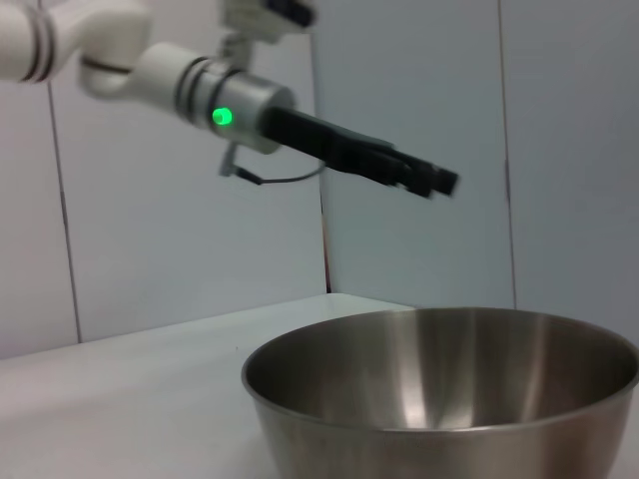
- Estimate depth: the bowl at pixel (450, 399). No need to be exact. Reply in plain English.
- Roughly 44 cm from the viewpoint.
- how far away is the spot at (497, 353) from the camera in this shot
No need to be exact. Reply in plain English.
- I'd estimate 44 cm.
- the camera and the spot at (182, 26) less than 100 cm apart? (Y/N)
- Y
